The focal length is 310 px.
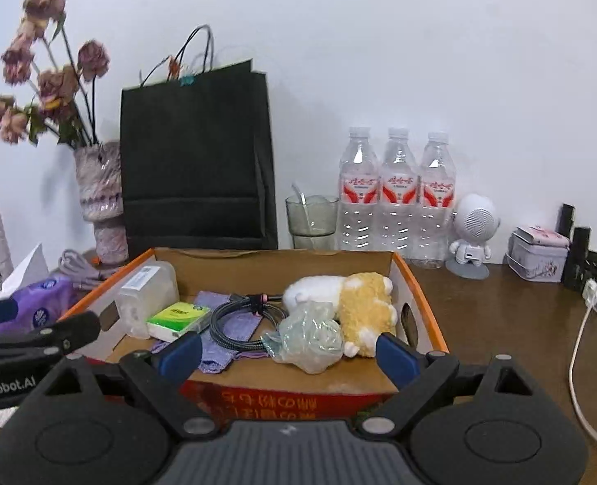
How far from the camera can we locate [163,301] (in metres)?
0.323

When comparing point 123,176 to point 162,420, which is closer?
point 162,420

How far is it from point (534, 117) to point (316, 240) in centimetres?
46.6

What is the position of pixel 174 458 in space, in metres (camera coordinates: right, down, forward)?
(-0.022, 0.038, 0.041)

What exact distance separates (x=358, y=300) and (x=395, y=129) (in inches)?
11.52

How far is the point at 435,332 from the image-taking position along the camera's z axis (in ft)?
0.659

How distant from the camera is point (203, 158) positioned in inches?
16.57

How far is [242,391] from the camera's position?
0.160m

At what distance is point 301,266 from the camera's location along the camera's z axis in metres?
0.368

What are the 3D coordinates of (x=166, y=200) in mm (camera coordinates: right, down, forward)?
(-208, -69, 449)

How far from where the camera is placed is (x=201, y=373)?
0.251 metres

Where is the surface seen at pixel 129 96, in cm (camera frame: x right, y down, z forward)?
(-27.5, -24.7, 40.7)

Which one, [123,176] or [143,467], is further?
[123,176]

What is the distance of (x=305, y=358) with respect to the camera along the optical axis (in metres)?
0.240

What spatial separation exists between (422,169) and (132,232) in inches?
19.13

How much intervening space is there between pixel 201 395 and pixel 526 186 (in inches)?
22.99

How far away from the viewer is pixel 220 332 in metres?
0.291

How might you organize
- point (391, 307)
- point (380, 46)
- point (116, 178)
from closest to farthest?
point (391, 307), point (380, 46), point (116, 178)

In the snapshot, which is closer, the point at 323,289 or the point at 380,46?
the point at 323,289

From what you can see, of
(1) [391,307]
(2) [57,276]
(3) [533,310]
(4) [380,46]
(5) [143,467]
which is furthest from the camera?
(4) [380,46]

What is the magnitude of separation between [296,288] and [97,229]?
0.435m

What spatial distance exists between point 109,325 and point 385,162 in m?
0.441

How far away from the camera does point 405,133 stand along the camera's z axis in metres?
0.433
